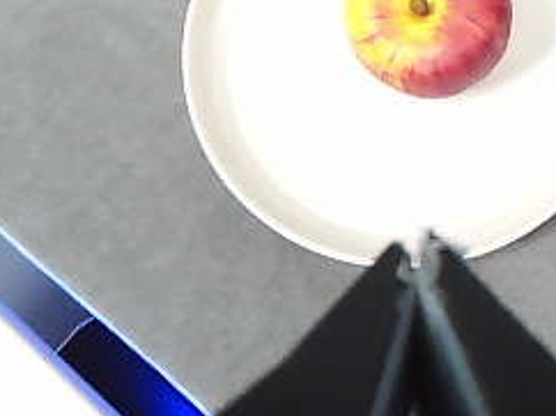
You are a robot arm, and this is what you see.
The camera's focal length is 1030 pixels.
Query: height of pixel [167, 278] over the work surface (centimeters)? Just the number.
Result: 0.0
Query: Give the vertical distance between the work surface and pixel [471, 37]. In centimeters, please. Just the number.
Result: 5.7
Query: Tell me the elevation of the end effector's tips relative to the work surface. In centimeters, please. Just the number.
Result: 31.6
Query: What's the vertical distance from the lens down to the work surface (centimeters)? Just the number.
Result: 45.1
